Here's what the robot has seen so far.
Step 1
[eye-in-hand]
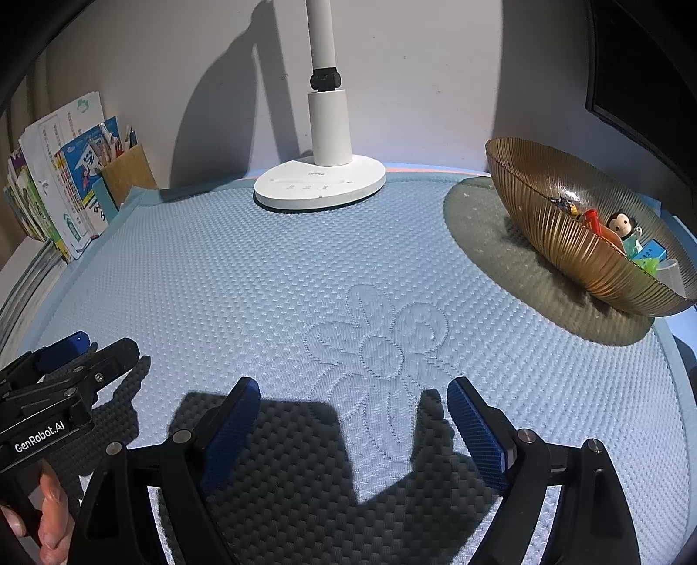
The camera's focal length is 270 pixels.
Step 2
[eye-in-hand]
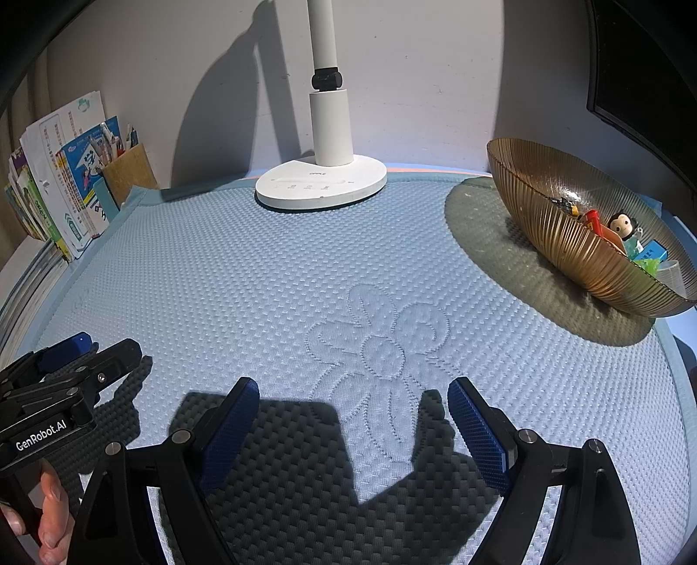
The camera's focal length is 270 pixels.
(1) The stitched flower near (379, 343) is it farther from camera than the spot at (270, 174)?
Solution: No
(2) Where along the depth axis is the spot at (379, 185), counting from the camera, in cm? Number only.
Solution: 26.5
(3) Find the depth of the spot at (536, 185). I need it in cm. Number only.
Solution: 25.5
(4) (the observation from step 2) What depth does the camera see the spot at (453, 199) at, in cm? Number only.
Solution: 25.7
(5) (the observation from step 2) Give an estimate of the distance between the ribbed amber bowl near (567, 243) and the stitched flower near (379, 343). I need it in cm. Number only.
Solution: 13.9
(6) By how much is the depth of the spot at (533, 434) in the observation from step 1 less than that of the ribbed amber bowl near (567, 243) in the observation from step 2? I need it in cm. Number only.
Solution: 6.4
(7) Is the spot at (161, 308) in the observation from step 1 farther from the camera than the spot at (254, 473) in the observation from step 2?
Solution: Yes
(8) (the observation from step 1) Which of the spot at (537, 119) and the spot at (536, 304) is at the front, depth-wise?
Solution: spot at (536, 304)
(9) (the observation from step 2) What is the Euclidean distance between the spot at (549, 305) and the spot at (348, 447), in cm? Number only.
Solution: 17.1
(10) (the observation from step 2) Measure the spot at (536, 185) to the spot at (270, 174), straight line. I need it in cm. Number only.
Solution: 34.5
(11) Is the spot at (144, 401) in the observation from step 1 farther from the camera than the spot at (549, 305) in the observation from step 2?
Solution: No
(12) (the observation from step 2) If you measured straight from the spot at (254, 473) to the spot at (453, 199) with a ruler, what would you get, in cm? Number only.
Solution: 29.2
